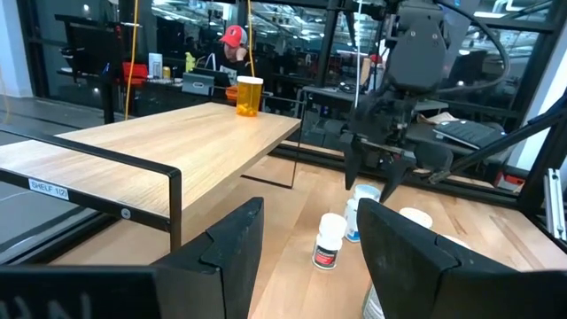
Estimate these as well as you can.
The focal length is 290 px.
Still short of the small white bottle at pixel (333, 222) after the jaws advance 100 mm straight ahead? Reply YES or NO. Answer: YES
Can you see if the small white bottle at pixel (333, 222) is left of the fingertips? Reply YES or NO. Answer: NO
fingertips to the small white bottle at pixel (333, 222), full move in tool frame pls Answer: 50 mm right, then 141 mm down, then 221 mm forward
